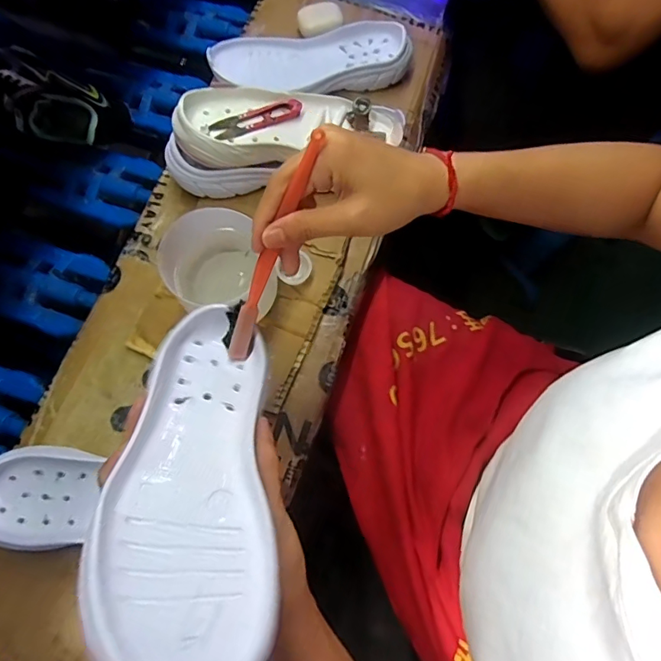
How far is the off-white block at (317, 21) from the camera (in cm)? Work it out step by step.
Edges: (297, 26), (342, 12)
Physical span ≈ 6.1 cm
Span in pixels = sqrt((342 - 297)^2 + (26 - 12)^2) = 47 px
Focal length ≈ 470 px
Distance from the camera = focal length * physical span / span in pixels = 470 * 6.1 / 47 = 61.0 cm
